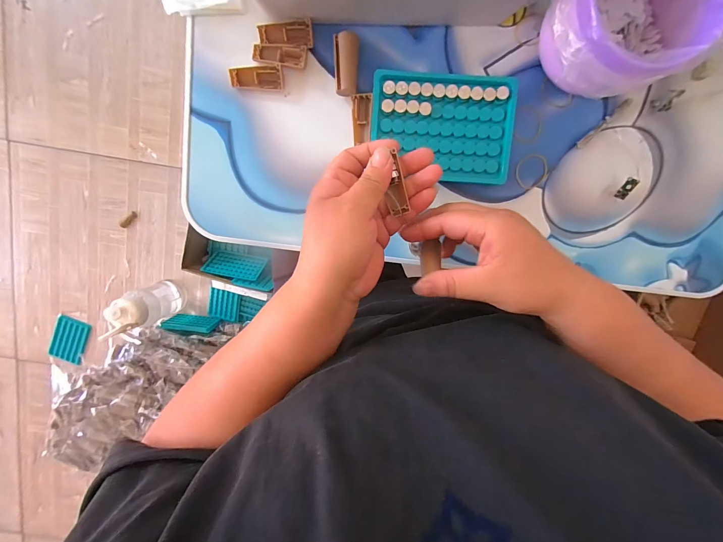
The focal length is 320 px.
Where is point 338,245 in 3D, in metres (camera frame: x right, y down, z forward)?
(-0.015, -0.017, 0.208)

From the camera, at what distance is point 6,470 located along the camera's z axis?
95.2cm

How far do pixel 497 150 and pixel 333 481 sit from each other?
0.299m

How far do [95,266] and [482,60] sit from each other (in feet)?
3.333

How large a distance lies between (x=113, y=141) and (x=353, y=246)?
904mm

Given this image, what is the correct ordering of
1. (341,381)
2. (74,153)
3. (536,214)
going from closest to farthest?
(341,381) → (536,214) → (74,153)

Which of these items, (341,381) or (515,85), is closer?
(341,381)

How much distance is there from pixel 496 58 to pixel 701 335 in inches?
26.91

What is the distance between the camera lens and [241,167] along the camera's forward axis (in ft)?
1.031

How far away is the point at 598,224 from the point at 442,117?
0.199m

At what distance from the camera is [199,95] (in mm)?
305

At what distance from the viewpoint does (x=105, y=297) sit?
0.868 m

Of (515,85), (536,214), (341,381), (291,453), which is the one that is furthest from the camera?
(536,214)

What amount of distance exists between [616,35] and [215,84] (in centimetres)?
35.5

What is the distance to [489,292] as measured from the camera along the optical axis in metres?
0.227

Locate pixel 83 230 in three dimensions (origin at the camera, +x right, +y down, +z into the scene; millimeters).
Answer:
(-733, -106, 832)

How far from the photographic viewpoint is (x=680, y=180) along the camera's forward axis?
324 millimetres

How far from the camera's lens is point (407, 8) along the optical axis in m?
0.286

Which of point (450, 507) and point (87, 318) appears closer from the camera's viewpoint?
point (450, 507)

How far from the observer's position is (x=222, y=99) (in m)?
0.306

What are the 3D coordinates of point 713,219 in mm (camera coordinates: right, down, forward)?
(366, -53, 328)

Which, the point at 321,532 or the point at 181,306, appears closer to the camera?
the point at 321,532

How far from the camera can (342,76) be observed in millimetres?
291
